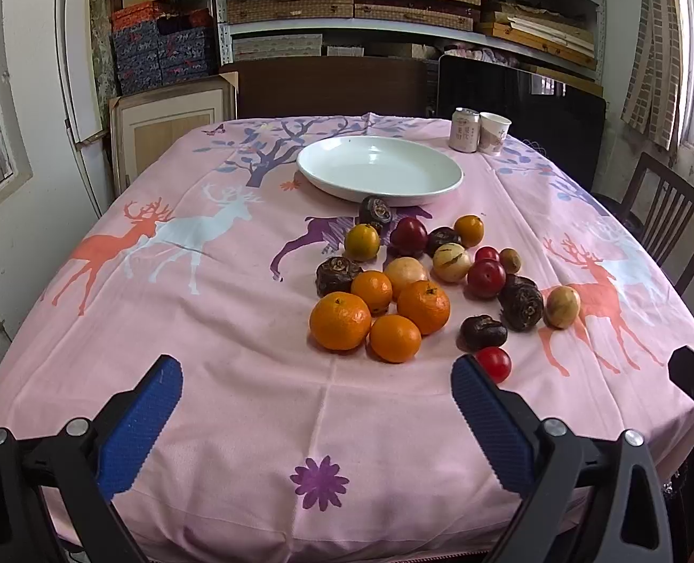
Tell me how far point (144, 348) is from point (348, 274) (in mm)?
196

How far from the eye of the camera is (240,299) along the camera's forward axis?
293mm

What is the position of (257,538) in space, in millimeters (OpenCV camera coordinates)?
(-47, 151, 142)

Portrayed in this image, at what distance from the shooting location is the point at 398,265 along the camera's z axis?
0.304m

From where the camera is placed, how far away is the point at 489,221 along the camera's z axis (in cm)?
42.8

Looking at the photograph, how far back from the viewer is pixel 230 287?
0.303 metres

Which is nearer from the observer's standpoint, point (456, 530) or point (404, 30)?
point (456, 530)

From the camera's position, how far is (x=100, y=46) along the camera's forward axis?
0.909 meters

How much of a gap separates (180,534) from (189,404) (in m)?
0.098

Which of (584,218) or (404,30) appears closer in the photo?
(584,218)

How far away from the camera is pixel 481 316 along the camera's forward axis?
0.878ft

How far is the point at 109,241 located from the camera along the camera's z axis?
347mm

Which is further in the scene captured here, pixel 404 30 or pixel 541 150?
pixel 541 150

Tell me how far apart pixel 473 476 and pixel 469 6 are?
5.633ft

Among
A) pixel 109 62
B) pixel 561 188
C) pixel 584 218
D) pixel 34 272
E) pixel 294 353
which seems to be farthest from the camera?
pixel 109 62

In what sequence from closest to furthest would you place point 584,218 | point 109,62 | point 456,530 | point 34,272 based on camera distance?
point 456,530 → point 584,218 → point 34,272 → point 109,62

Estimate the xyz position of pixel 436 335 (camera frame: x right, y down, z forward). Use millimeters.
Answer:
(78, 47, 275)

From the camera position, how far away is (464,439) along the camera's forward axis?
0.191 m

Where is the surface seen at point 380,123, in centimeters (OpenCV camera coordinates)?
(8.9, -39.2, 75.2)

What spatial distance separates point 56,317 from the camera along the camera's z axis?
0.242 m

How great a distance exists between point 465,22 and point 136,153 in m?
1.628

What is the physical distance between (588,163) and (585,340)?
5.316ft

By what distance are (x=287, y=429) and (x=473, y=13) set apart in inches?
67.80
